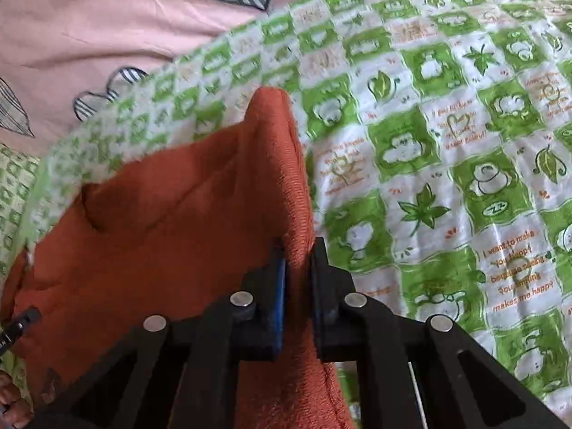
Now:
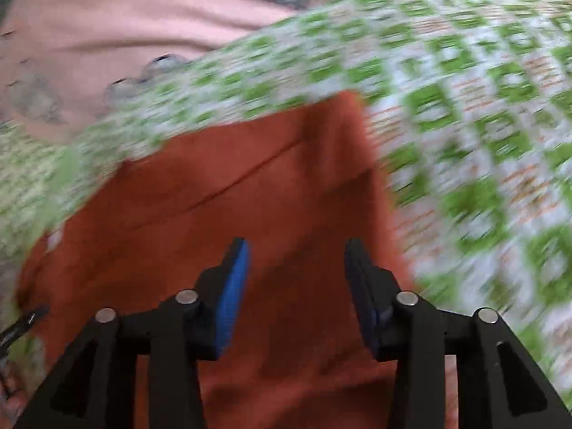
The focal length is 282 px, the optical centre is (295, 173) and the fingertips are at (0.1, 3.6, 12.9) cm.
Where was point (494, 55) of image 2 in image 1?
[489, 70]
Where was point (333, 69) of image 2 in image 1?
[293, 87]
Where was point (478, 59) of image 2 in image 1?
[468, 76]
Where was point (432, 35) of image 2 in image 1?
[412, 44]
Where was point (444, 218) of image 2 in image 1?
[408, 295]
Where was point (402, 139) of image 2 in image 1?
[366, 184]
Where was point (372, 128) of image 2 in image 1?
[331, 166]
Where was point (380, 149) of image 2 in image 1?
[338, 195]
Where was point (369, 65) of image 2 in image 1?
[334, 82]
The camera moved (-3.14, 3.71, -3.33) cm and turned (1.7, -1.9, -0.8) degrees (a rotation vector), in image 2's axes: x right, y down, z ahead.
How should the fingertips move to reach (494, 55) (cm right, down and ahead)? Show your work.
In image 1: (489, 70)
Lens distortion: too large to triangulate
Depth by eye ≈ 18.4 cm
Right of the camera ≈ 17.4 cm
Down from the camera ≈ -10.4 cm
Offset = (right, down, depth) − fingertips = (17.4, -10.4, 18.4) − (0.1, 3.6, 12.9) = (17.3, -14.0, 5.5) cm
Is that point where the fingertips would close? no
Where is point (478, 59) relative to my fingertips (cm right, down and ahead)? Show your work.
In image 1: (468, 76)
Lens distortion: too large to triangulate
Depth by eye ≈ 18.9 cm
Right of the camera ≈ 15.7 cm
Down from the camera ≈ -9.8 cm
Offset = (right, down, depth) − fingertips = (15.7, -9.8, 18.9) − (0.1, 3.6, 12.9) = (15.6, -13.4, 6.0) cm
Is that point where the fingertips would close? no
